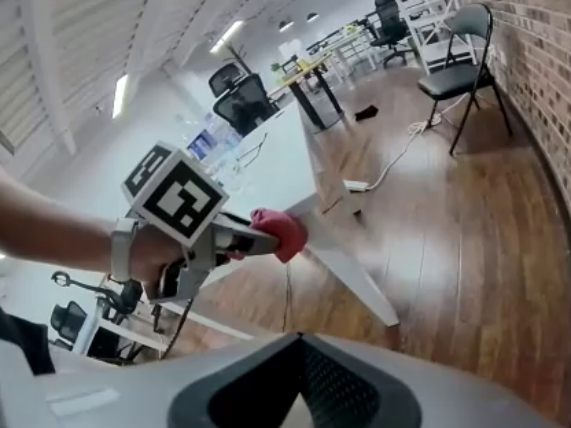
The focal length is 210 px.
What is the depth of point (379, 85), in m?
2.49
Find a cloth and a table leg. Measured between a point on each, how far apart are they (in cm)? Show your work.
Cloth: at (282, 231), depth ~ 29.4 cm
Table leg: at (354, 275), depth ~ 47.6 cm
Offset across the image ~ 18.3 cm
Depth offset = 47.6 - 29.4 = 18.2 cm
Distance = sqrt(offset across the image**2 + depth offset**2) = sqrt(18.3**2 + 18.2**2) = 25.8 cm
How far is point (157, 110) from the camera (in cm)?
379.1
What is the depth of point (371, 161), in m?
1.56
